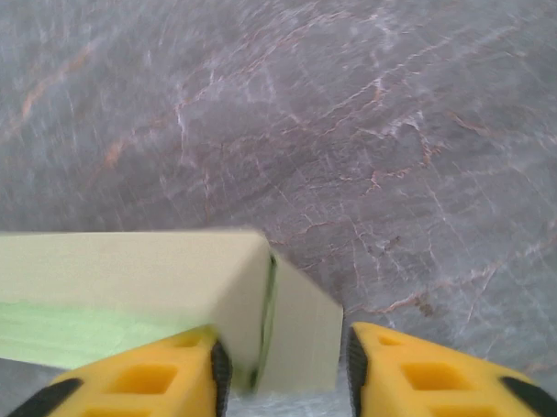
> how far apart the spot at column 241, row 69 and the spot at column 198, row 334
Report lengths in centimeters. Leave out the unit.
20.5
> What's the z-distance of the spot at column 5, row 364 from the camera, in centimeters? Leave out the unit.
26.9
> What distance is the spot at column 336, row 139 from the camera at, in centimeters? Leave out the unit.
21.4
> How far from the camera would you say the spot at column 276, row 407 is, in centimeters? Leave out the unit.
19.8
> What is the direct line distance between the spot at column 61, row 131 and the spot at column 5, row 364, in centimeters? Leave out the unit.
18.1
